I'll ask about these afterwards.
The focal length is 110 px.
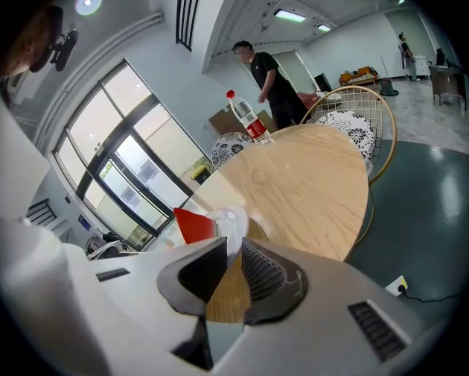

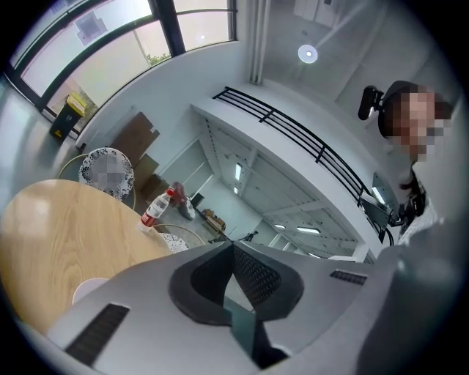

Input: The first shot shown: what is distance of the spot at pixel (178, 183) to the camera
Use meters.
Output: 2.67m
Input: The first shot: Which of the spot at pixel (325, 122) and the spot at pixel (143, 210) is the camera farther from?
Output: the spot at pixel (143, 210)
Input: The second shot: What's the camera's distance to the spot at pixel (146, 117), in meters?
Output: 1.68m
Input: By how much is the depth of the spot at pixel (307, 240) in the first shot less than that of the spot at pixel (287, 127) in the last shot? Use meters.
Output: 2.08m
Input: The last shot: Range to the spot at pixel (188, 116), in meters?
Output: 2.51m
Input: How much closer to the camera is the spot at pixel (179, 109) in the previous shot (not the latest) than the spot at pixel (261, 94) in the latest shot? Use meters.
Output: 0.59m
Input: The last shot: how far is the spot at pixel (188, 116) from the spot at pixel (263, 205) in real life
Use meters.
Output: 4.34m
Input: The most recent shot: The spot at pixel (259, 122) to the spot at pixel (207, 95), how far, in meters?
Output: 1.73m
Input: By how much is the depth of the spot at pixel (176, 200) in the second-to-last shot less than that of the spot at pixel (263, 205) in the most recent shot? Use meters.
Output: 2.05m
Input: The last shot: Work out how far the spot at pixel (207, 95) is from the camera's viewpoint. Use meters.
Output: 2.44m
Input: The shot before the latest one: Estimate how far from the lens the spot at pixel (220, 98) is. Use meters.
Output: 2.18m
